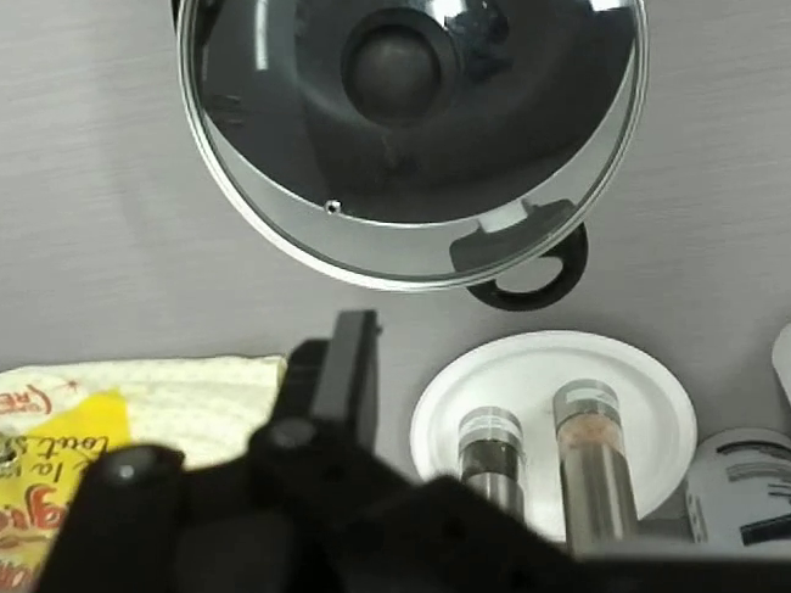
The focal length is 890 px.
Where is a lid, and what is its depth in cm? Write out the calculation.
Pixel: (414, 14)
Edges: (182, 67), (643, 29)
Span in pixels = √((643 - 182)² + (67 - 29)²) = 463 px
Actual span ≈ 24.3 cm
Depth = focal length × actual span / span in pixels = 890 × 24.3 / 463 = 46.7 cm
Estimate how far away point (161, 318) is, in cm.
70.3
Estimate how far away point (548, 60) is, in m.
0.463
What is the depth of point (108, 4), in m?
0.571
